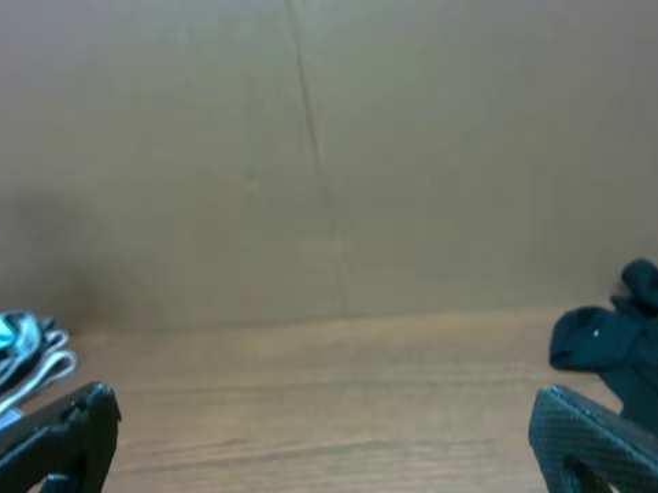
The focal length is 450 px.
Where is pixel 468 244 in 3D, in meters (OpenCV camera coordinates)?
(0.194, -0.003, 0.624)

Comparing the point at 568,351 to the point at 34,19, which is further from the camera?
the point at 34,19

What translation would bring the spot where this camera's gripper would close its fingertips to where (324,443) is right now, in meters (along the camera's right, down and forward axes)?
(-0.004, 0.171, 0.369)

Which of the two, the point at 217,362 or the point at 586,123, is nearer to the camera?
the point at 586,123

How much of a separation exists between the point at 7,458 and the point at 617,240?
0.681 metres

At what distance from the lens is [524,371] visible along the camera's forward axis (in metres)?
0.515

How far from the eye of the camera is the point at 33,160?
2.197ft

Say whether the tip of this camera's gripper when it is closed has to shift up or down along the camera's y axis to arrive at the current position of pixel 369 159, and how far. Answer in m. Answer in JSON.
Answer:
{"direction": "up", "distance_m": 0.151}

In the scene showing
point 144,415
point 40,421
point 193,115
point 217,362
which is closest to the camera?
point 40,421

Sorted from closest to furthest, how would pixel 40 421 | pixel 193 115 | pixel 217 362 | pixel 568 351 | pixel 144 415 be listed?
1. pixel 40 421
2. pixel 568 351
3. pixel 144 415
4. pixel 193 115
5. pixel 217 362

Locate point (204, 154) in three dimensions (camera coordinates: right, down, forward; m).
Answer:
(-0.175, -0.131, 0.626)

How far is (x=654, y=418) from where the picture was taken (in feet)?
1.336

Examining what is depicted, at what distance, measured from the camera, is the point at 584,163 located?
1.831ft

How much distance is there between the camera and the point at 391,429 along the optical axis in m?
0.467

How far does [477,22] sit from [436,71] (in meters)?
0.068

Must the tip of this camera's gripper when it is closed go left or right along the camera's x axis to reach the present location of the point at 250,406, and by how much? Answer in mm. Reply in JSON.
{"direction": "left", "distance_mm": 95}

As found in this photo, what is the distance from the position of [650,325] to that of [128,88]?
70.7cm

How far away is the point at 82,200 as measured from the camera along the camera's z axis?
2.255ft

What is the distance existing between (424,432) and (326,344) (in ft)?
0.717

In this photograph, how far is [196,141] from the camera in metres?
0.621

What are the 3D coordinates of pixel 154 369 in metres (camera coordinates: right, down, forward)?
(-0.261, 0.183, 0.659)

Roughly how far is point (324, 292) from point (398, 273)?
0.389ft

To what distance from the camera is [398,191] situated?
609 millimetres

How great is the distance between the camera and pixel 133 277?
2.408 ft

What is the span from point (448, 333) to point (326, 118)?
33.6 centimetres

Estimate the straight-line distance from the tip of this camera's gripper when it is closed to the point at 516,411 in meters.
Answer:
0.436

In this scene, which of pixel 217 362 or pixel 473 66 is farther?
pixel 217 362
